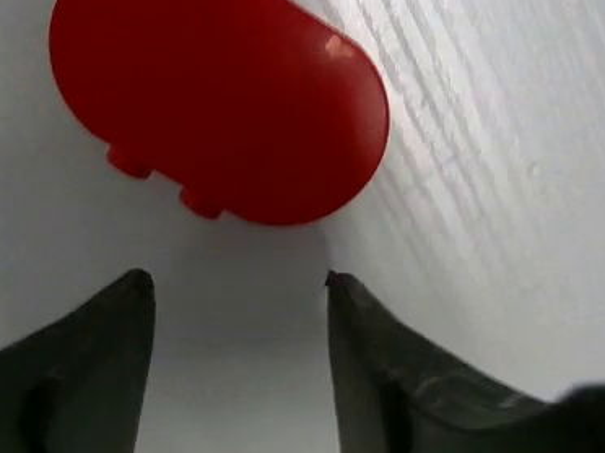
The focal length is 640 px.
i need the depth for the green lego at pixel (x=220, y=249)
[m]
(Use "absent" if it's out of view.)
absent
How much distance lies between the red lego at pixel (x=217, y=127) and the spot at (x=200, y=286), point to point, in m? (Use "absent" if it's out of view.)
approx. 0.045 m
